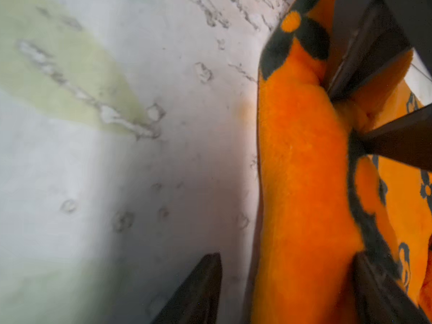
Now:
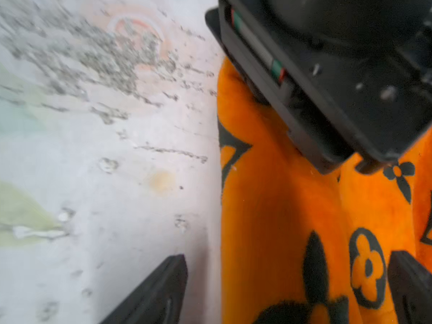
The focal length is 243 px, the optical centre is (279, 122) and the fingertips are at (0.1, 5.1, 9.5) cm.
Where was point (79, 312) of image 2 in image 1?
[153, 233]
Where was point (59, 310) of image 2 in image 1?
[134, 223]
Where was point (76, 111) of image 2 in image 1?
out of view
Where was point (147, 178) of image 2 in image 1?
[235, 103]
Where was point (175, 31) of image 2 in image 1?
out of view
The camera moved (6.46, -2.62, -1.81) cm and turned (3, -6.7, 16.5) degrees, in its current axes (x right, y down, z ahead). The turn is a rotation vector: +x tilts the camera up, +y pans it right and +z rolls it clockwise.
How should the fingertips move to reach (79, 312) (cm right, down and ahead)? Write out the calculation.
In image 1: (153, 233)
Lens distortion: small
Corrected for the turn = (153, 233) rotated by (-3, 6.7, -16.5) degrees = (221, 270)
Shift in x = 221 − 79 = 142 px
Pixels from centre = 221 − 279 = -58 px
Depth = (focal length × move right − pixels from centre × move ahead) / shift = (243 × 6.46 − (-58) × (-1.81)) / 142 = (1569.78 − 104.98) / 142 = 1464.8 / 142 = 10.3 cm
Right of the camera ≈ -8.5 cm
Down from the camera ≈ 7.5 cm
From the fingertips = (right, down, depth) − fingertips = (-8.5, 7.5, 10.3) − (0.1, 5.1, 9.5) = (-8.6, 2.4, 0.8) cm
Between the fingers? no
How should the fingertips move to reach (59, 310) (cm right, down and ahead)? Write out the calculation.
In image 1: (134, 223)
Lens distortion: small
Corrected for the turn = (134, 223) rotated by (-3, 6.7, -16.5) degrees = (201, 265)
Shift in x = 201 − 59 = 142 px
Pixels from centre = 201 − 279 = -78 px
Depth = (focal length × move right − pixels from centre × move ahead) / shift = (243 × 6.46 − (-78) × (-1.81)) / 142 = (1569.78 − 141.18) / 142 = 1428.6 / 142 = 10.1 cm
Right of the camera ≈ -9.2 cm
Down from the camera ≈ 7.3 cm
From the fingertips = (right, down, depth) − fingertips = (-9.2, 7.3, 10.1) − (0.1, 5.1, 9.5) = (-9.3, 2.2, 0.6) cm
Between the fingers? no
